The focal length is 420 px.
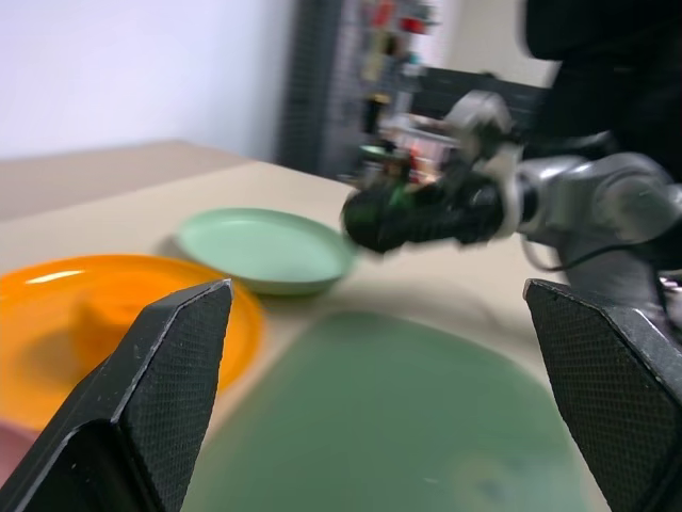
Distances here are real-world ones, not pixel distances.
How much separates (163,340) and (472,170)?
12.41 inches

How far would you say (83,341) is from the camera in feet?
0.761

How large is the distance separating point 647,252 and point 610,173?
0.070 meters

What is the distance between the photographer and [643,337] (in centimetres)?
6.7

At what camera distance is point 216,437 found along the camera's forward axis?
0.228 metres

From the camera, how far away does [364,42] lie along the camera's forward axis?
47.30 inches

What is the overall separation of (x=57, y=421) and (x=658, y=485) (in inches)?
3.38

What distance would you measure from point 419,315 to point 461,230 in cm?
10.1

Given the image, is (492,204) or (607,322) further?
(492,204)

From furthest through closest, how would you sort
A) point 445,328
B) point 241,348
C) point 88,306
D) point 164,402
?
point 445,328
point 241,348
point 88,306
point 164,402

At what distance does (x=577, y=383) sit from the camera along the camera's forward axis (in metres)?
0.080

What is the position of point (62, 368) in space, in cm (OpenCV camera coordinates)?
(-16.5, 6.6, 24.6)

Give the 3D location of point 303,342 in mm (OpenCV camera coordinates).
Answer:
(-29, 66, 324)

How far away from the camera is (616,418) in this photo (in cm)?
6.8

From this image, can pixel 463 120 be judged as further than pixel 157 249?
No

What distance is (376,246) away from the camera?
13.56 inches

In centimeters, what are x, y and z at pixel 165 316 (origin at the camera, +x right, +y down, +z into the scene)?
(-3.0, 1.0, 7.3)

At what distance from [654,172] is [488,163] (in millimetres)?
126

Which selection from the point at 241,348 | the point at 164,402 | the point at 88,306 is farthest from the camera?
the point at 241,348

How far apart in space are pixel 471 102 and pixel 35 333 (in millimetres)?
342

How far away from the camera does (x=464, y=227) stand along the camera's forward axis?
34.0 centimetres

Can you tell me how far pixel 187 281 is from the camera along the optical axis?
1.156ft

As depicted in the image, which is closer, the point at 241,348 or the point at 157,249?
the point at 241,348
